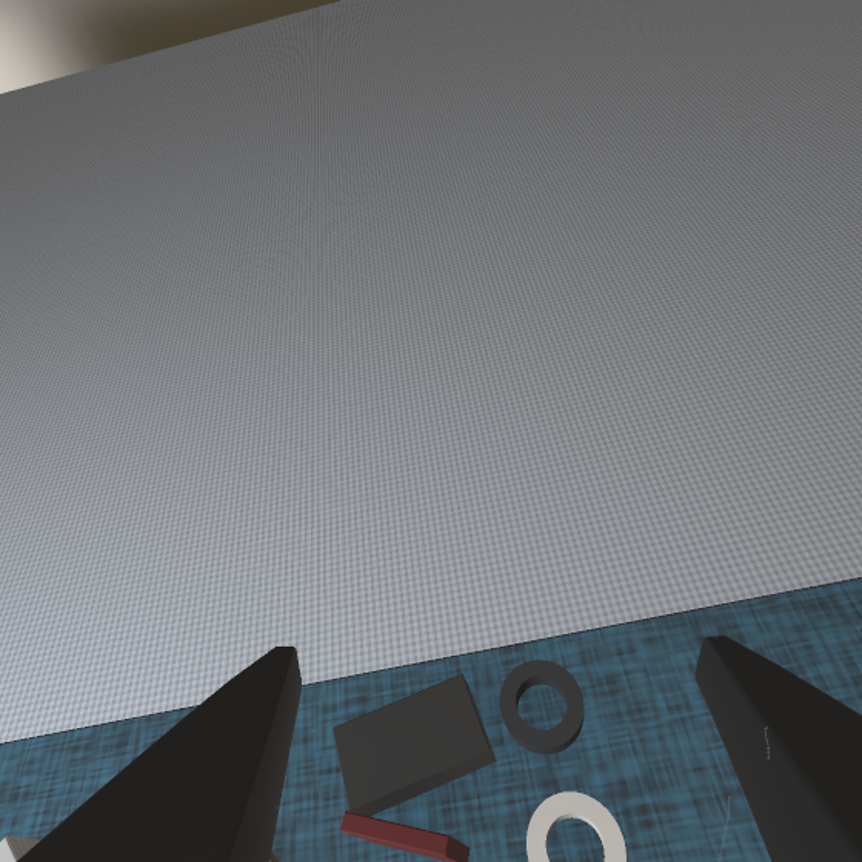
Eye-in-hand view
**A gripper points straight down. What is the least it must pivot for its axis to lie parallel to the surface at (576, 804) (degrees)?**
90 degrees.

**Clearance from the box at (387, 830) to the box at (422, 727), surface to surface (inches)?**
0.3 inches.

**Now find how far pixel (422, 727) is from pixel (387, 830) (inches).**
2.7 inches.

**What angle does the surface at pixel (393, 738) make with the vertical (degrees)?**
90 degrees.

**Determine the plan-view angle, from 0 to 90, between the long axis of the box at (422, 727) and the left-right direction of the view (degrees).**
19 degrees.

